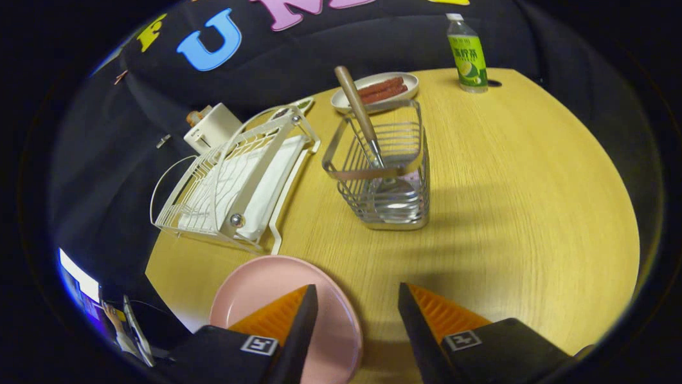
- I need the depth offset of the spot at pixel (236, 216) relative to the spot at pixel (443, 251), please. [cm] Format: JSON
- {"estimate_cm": 3.7}
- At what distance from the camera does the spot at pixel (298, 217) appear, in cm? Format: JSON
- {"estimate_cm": 28.9}
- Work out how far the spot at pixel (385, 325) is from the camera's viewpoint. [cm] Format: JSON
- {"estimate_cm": 15.3}
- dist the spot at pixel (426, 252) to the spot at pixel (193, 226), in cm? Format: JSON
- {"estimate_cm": 50.1}
